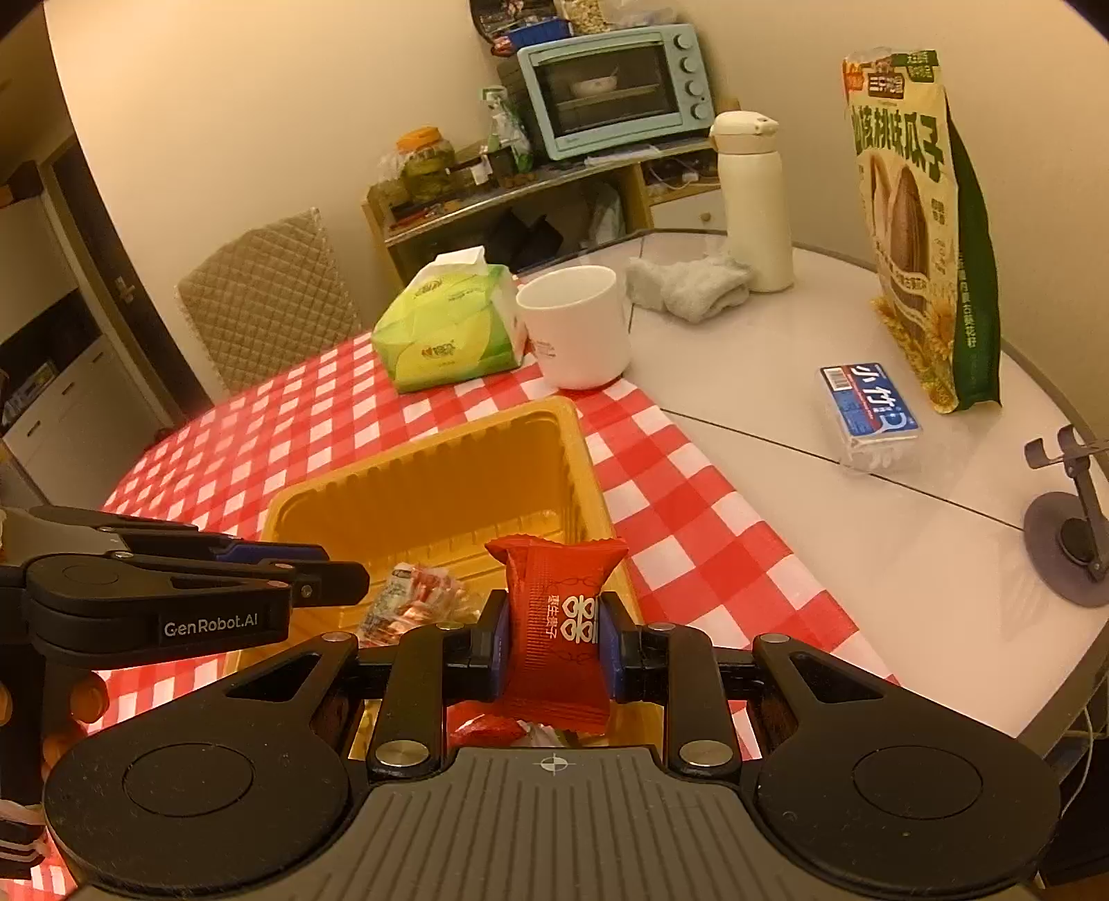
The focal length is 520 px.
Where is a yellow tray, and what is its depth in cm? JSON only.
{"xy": [443, 486], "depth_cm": 32.6}
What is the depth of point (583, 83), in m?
0.954
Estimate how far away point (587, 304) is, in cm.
37.1
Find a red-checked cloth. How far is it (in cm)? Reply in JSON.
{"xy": [694, 527], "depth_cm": 28.9}
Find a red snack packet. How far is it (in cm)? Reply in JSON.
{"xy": [561, 638], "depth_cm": 13.0}
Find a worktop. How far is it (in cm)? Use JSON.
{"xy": [798, 486], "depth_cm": 29.9}
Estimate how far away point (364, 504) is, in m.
0.326
